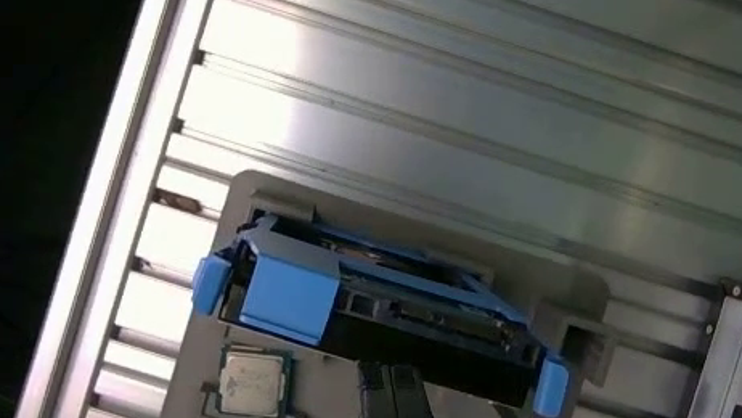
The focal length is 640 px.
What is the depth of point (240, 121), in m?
0.351
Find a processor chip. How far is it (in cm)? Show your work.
Pixel: (256, 375)
Opposite edges: (250, 415), (258, 349)
Size in pixels = sqrt((258 - 250)**2 + (415 - 349)**2) = 66 px
Real size ~ 3.5 cm
Depth = focal length * real size / size in pixels = 640 * 3.5 / 66 = 33.9 cm
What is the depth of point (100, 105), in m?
1.137
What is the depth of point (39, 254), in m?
1.142
